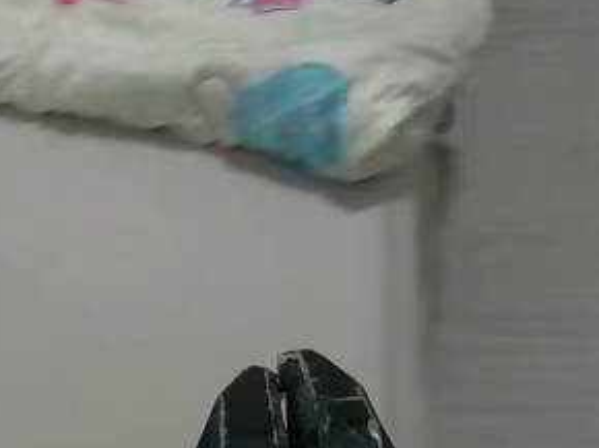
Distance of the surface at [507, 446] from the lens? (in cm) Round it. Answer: 96
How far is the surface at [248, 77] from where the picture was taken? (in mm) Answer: 626
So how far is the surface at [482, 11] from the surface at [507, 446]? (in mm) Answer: 475
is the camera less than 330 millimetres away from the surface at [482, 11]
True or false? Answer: false
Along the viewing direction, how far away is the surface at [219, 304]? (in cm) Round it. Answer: 55
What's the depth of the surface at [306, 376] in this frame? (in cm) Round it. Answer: 10
